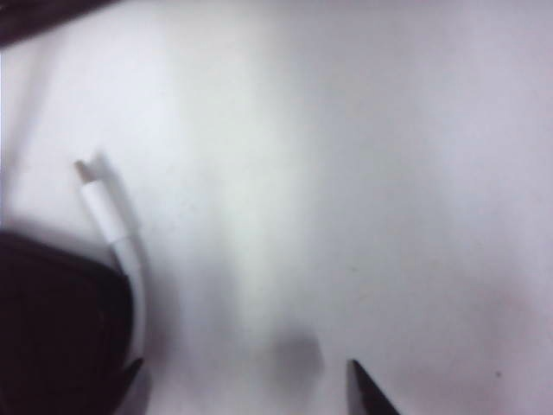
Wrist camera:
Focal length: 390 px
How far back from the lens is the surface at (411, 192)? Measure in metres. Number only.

0.110

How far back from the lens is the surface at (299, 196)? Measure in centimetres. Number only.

11.5

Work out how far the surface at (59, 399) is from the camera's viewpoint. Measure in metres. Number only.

0.117

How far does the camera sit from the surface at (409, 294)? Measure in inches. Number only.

4.4

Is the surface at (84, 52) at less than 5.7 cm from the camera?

no

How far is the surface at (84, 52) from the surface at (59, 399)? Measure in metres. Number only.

0.105

